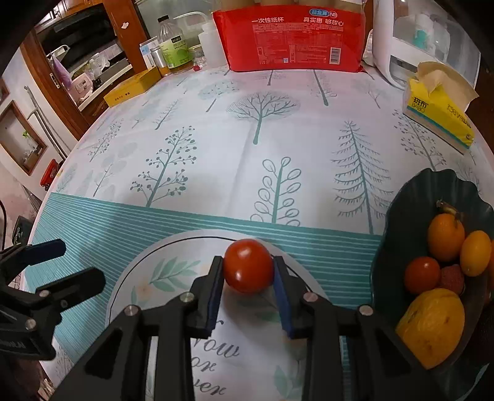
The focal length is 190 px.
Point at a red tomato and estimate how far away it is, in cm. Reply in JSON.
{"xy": [247, 263], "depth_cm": 10.5}
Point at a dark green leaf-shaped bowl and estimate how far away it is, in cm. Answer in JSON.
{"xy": [398, 244], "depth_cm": 9.8}
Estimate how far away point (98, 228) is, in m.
0.175
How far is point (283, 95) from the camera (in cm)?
23.2
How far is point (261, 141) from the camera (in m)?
0.189
